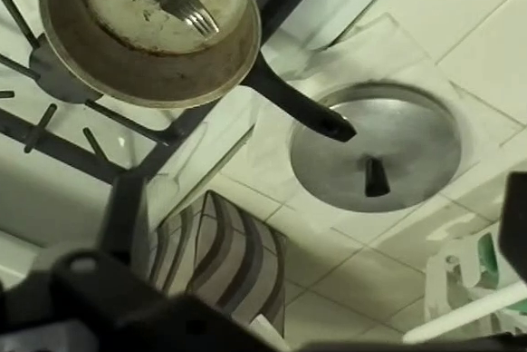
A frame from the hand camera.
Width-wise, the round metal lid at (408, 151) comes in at 16 cm.
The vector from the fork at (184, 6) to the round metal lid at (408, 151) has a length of 25 cm.
